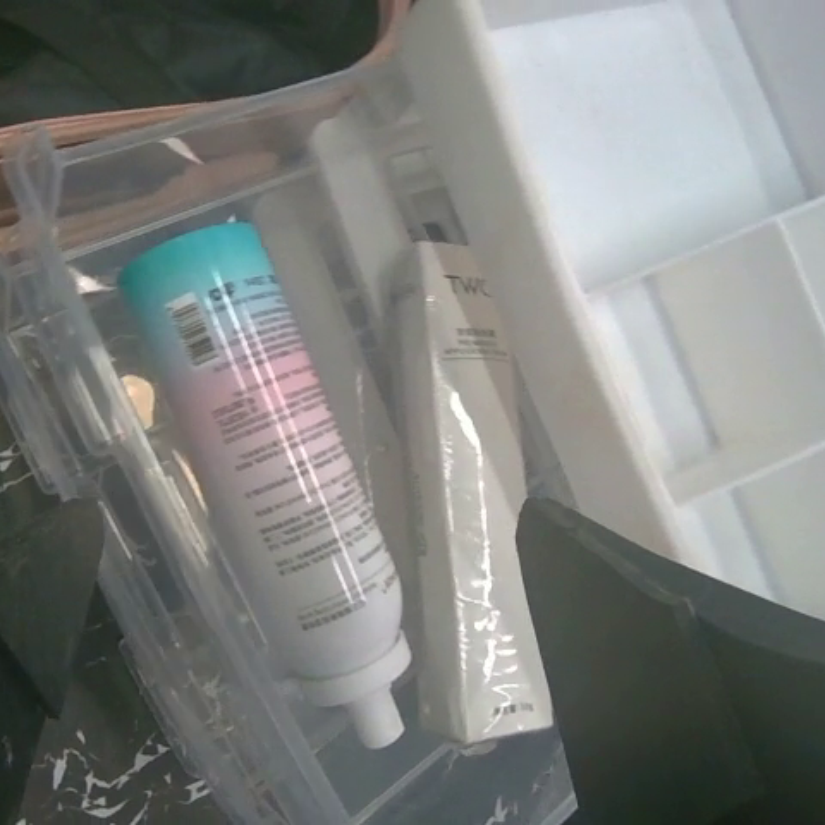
1. Toward the bottle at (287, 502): must the white organizer at (743, 171) shift left or right in the frame?
A) right B) left
B) left
2. Is the bottle too wide relative to a 2 cm gripper opening?
A) No B) Yes
B) Yes
3. On screen, must the white organizer at (743, 171) move down or up to reach the bottle?
A) up B) down
B) down
